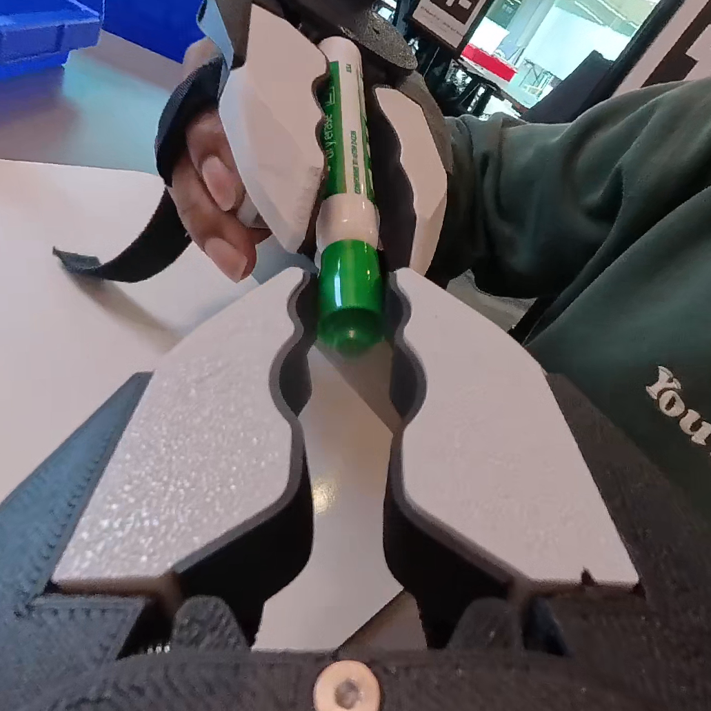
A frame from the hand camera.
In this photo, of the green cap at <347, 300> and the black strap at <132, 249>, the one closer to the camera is the green cap.
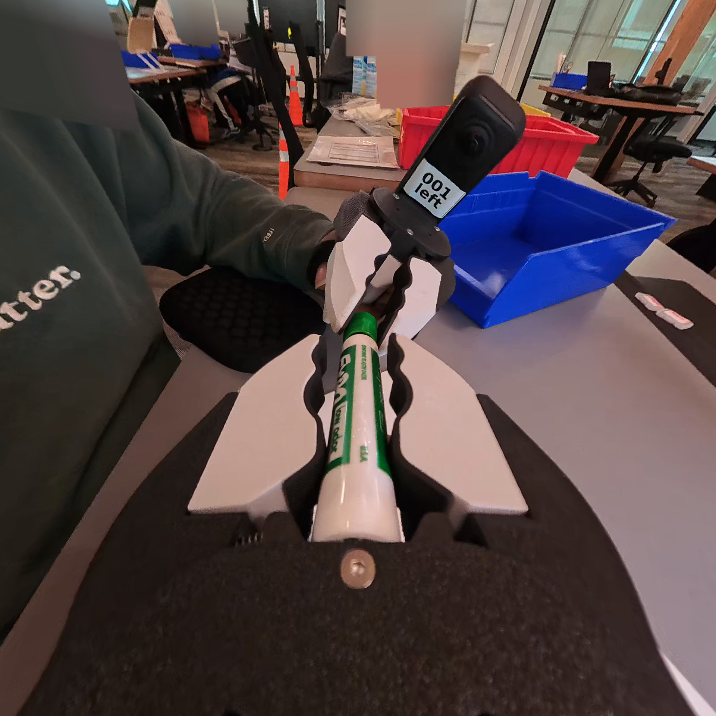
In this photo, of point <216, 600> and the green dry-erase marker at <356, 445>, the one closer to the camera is point <216, 600>.
